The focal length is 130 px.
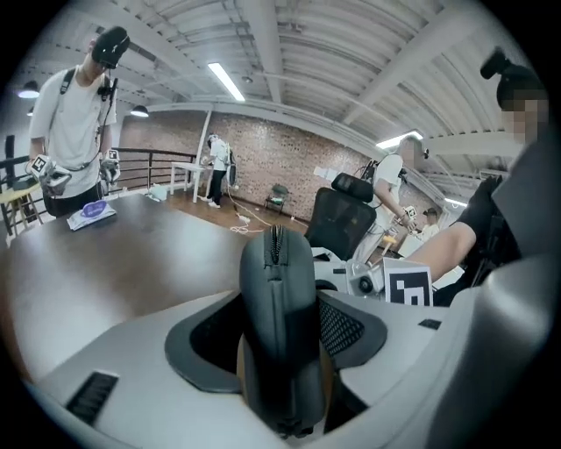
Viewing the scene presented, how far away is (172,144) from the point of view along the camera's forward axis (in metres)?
3.331

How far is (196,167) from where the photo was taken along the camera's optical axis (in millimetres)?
2540

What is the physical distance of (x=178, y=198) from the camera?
2.593 meters

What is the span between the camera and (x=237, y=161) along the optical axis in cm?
348.0

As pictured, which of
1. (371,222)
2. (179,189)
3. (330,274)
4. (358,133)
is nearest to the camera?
(330,274)

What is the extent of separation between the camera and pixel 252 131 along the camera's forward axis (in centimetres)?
319.9

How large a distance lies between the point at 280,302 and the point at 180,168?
4528mm

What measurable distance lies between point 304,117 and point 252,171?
1979mm

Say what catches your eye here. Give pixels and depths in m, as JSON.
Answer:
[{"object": "case", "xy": [279, 297], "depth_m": 0.088}]

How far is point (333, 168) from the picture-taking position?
3294 millimetres

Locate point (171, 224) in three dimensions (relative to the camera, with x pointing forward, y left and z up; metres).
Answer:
(0.492, 0.462, -0.023)

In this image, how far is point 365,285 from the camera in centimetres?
12.8

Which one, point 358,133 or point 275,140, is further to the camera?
point 275,140

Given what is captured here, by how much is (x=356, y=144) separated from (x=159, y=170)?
5.587 meters

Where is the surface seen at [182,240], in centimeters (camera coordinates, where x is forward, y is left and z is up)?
(43.7, 35.5, -8.0)

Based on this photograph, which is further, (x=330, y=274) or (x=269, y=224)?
(x=269, y=224)

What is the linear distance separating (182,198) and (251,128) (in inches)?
100.42

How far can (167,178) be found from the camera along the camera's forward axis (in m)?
3.099
